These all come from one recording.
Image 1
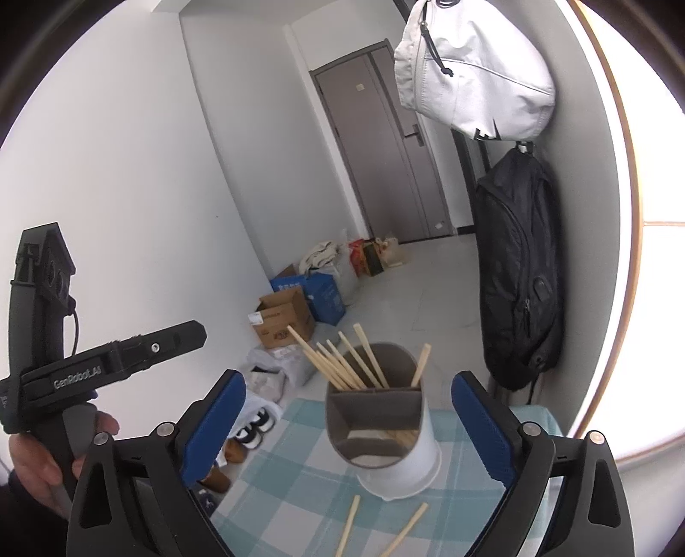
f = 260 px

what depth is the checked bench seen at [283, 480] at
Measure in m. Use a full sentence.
The checked bench seen at [283, 480] is at a depth of 0.33 meters.
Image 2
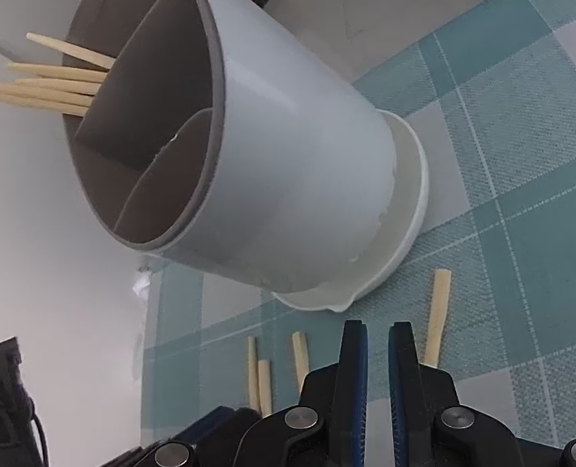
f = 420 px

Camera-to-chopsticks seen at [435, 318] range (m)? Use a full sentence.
The image puts the chopsticks seen at [435, 318] at a depth of 0.16 meters.
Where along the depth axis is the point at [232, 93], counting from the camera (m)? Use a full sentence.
The image puts the point at [232, 93] at a depth of 0.12 meters.
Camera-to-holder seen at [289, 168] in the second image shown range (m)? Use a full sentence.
The estimated depth of the holder seen at [289, 168] in the second image shown from the camera is 0.14 meters.
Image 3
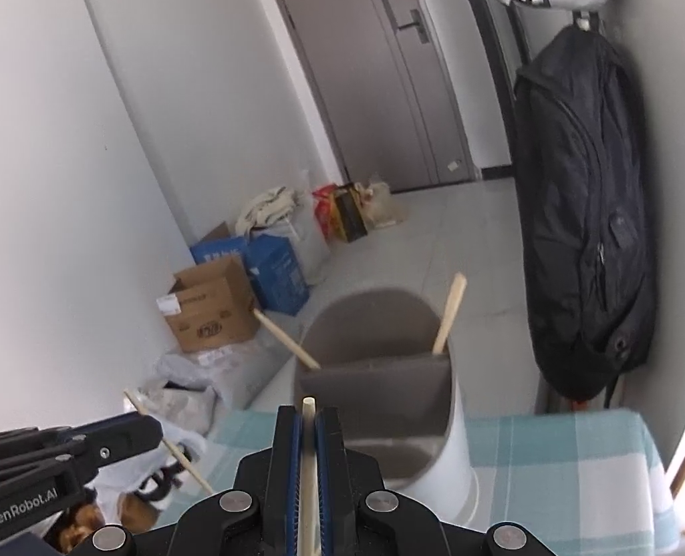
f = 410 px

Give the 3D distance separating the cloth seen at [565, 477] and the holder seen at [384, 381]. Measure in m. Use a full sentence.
A straight line from the cloth seen at [565, 477] to the holder seen at [384, 381] would be 0.18 meters long.
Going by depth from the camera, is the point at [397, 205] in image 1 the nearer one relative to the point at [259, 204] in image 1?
No
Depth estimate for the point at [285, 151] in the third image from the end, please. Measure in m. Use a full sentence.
The point at [285, 151] in the third image from the end lies at roughly 1.70 meters from the camera.
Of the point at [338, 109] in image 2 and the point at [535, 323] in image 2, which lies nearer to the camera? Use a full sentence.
From the camera's viewpoint, the closer of the point at [338, 109] in image 2 and the point at [535, 323] in image 2 is the point at [535, 323] in image 2.
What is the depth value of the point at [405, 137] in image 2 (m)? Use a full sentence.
The camera is separated from the point at [405, 137] in image 2 by 0.19 meters.
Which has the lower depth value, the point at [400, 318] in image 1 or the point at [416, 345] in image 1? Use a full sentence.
Of the two, the point at [400, 318] in image 1 and the point at [416, 345] in image 1, the one nearest the camera is the point at [416, 345] in image 1.
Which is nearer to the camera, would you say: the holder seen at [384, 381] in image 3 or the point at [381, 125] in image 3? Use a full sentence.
Comparing the holder seen at [384, 381] in image 3 and the point at [381, 125] in image 3, the smaller distance from the camera belongs to the holder seen at [384, 381] in image 3.
